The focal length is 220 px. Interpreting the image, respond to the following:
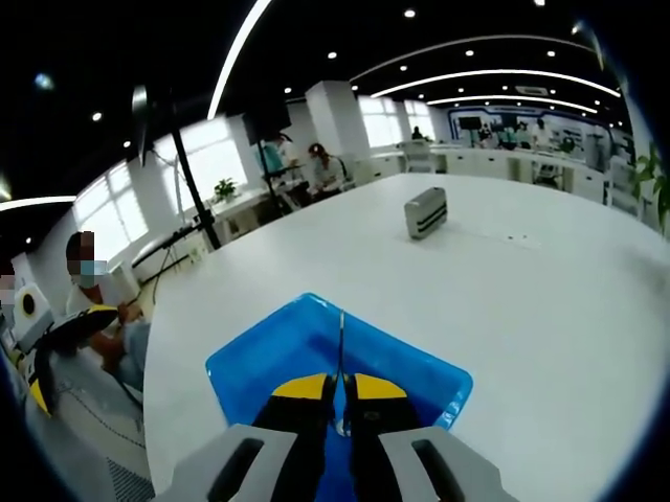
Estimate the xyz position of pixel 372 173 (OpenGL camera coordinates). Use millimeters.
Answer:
(618, 1734, -3726)

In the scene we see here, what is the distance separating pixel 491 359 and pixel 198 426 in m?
0.282

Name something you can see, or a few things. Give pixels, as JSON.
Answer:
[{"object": "tweezers", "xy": [341, 331]}]

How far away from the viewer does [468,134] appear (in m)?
3.864

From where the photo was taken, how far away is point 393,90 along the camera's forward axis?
397.9 centimetres

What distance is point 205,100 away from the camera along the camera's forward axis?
2.440 meters

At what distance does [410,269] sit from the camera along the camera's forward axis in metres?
0.296

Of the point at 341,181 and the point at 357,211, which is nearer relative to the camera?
the point at 357,211

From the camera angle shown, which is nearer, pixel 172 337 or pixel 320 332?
pixel 320 332

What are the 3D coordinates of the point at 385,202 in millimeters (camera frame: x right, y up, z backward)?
(138, 192, -613)

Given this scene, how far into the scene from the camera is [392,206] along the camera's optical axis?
563 mm

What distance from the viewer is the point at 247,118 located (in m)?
1.480

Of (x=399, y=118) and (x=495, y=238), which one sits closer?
(x=495, y=238)

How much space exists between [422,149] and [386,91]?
10.874 ft

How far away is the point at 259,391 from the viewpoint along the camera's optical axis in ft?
0.554

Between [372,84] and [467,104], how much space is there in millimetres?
2976

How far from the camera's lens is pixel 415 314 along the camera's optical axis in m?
0.223

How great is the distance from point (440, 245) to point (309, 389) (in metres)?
0.321
